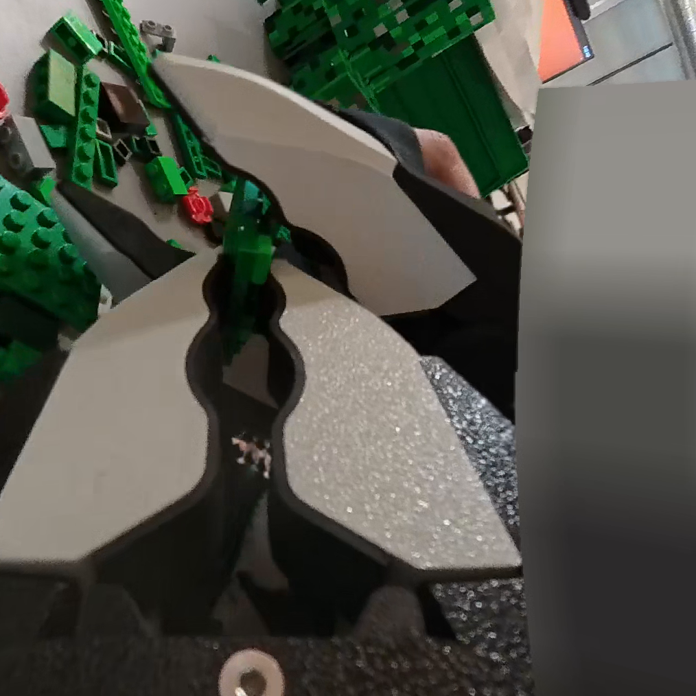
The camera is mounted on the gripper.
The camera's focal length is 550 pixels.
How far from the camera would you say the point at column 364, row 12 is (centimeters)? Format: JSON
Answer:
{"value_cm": 38.1}
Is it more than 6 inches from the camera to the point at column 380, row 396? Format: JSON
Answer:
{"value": false}
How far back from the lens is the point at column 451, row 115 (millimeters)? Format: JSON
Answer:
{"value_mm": 544}
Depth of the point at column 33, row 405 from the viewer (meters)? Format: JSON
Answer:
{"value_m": 0.078}
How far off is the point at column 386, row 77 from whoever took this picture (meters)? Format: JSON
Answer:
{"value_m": 0.422}
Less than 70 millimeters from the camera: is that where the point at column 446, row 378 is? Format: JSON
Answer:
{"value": false}
